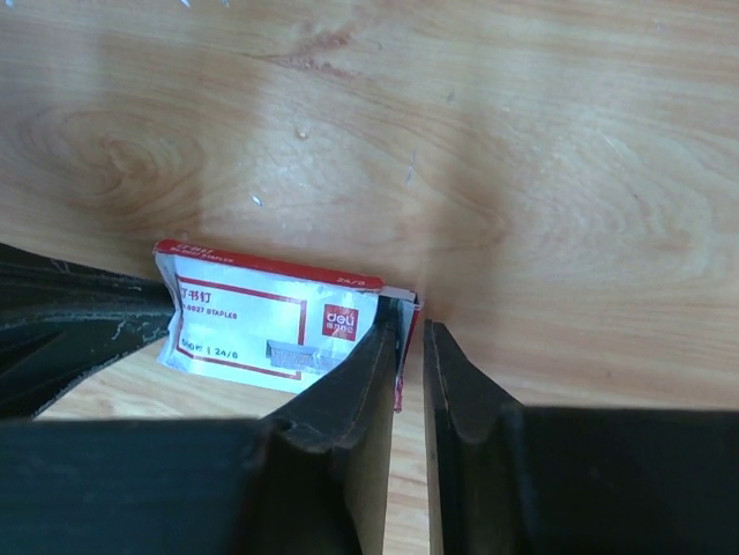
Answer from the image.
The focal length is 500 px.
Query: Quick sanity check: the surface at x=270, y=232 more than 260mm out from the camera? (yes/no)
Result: no
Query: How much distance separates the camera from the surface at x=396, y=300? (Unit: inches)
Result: 5.7in.
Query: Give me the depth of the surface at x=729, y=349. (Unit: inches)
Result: Its depth is about 5.5in.
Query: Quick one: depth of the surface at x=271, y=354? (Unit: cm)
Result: 15.7cm or so.
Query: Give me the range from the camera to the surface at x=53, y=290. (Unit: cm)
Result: Close to 12.4cm.
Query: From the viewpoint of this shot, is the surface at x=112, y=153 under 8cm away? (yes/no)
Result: no
